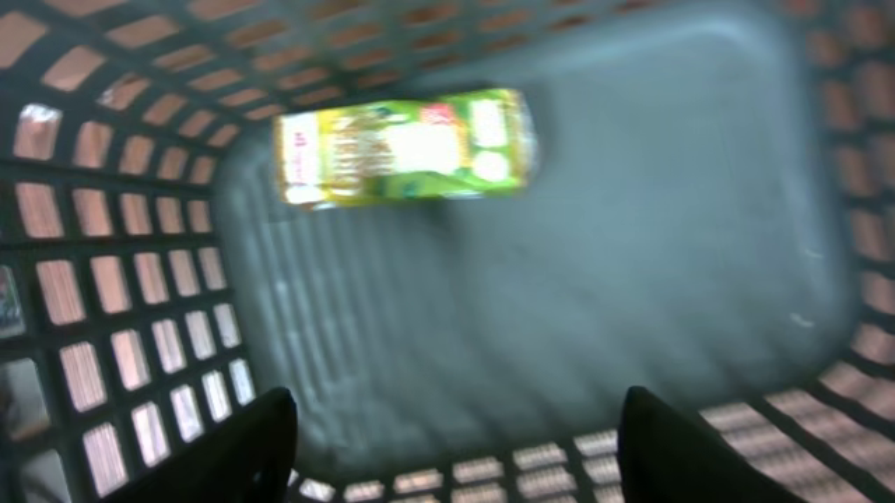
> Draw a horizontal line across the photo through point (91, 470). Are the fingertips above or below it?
above
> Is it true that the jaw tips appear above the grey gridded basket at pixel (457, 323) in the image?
no
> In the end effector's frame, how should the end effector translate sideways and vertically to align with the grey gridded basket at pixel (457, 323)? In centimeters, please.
right by 0.6 centimetres / down by 9.2 centimetres
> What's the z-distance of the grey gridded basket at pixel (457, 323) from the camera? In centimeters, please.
28.4 centimetres
